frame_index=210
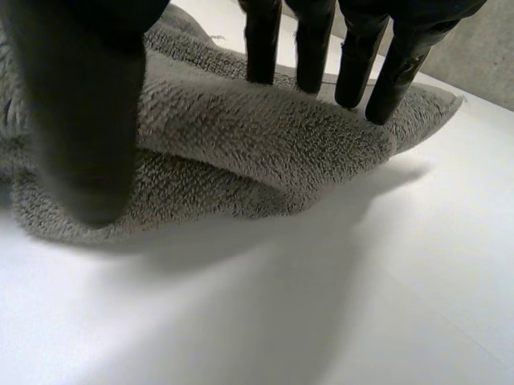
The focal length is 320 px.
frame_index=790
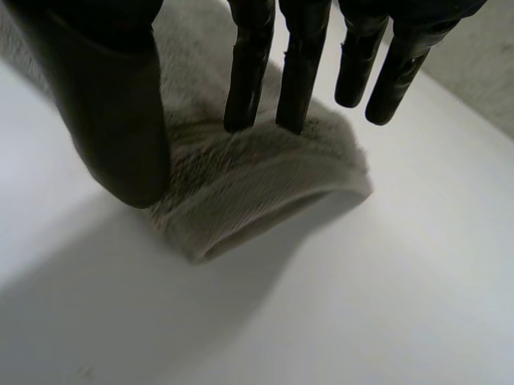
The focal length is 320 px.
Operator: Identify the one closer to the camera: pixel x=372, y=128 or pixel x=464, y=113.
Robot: pixel x=372, y=128
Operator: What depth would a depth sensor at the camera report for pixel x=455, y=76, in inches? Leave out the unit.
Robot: 24.0
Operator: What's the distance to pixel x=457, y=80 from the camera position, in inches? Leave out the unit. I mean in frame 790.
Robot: 24.1
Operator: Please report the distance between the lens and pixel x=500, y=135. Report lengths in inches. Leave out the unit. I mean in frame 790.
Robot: 23.1
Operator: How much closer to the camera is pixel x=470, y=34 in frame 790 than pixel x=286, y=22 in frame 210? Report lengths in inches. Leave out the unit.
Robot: 4.5
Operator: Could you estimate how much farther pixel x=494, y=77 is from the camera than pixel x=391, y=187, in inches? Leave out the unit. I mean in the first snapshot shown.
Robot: 11.0
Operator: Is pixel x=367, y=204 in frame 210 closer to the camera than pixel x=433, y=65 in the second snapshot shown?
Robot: Yep
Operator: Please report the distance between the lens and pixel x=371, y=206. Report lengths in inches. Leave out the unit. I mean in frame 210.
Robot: 9.1
